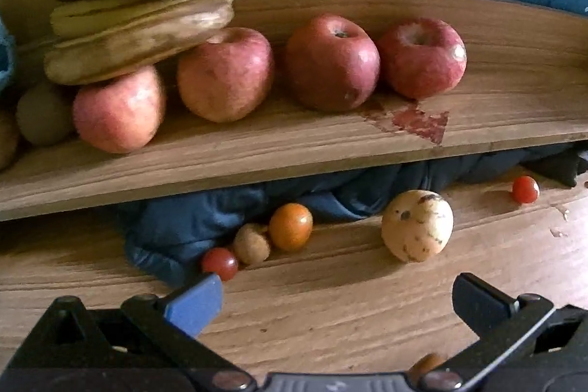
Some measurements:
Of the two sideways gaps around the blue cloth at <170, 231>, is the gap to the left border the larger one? no
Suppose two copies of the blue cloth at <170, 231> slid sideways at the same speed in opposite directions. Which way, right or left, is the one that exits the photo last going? right
